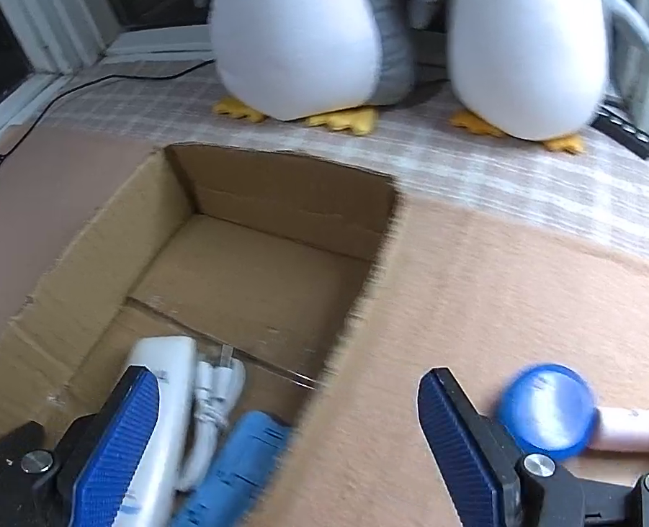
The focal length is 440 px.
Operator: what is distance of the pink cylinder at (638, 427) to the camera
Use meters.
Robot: 0.163m
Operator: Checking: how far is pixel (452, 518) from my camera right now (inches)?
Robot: 6.9in
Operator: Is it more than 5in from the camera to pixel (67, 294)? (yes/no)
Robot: yes
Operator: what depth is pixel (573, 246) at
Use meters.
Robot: 0.251m
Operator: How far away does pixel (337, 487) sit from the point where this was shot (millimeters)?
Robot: 193mm
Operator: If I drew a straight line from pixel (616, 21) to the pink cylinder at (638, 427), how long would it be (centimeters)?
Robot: 25.5cm
